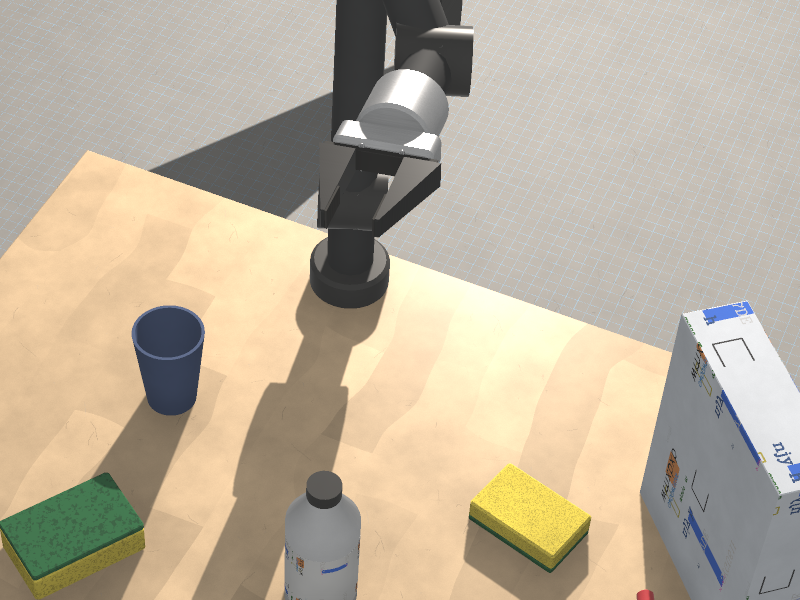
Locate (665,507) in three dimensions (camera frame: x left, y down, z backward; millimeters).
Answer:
(-240, 188, -1770)

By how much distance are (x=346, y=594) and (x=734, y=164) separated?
67.56 inches

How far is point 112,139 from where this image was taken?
3197 mm

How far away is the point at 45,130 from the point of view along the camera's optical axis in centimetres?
320.3

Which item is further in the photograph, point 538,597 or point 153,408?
point 153,408

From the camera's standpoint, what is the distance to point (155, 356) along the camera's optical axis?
1790mm

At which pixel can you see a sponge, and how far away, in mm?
(72, 535), 1721 mm

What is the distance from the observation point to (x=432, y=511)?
180.3 centimetres

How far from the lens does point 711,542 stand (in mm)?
1677

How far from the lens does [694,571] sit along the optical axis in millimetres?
1729

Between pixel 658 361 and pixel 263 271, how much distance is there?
0.410 meters

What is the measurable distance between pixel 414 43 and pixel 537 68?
1.713 meters

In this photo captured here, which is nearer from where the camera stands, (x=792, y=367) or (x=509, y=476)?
(x=509, y=476)

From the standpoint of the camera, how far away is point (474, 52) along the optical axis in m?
3.389

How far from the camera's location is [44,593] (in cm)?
171.3

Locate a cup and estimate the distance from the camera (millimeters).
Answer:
(169, 357), 1790 millimeters

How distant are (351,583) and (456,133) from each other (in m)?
1.647

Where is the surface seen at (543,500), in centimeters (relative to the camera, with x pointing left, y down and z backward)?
(-13.1, 18.3, -178.6)

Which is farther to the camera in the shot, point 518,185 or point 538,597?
point 518,185
